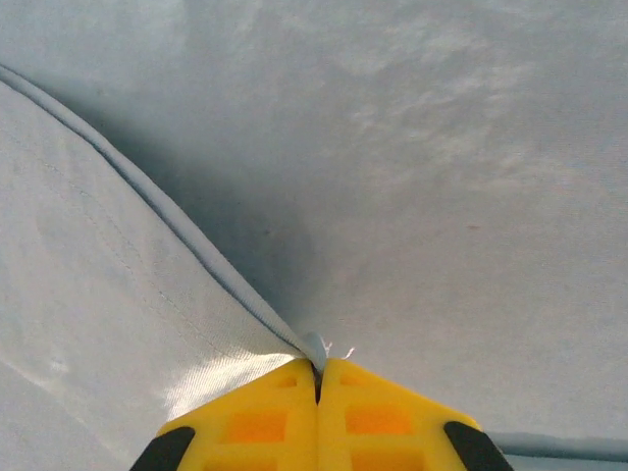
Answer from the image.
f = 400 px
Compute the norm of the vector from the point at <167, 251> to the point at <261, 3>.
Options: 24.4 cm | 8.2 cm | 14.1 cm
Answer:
8.2 cm
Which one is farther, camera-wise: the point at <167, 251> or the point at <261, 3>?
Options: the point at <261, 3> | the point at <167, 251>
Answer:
the point at <167, 251>
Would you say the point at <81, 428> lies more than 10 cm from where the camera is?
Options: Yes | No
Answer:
Yes
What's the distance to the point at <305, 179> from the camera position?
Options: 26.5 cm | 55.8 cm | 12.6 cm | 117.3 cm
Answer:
12.6 cm
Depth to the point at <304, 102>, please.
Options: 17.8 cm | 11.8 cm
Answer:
11.8 cm
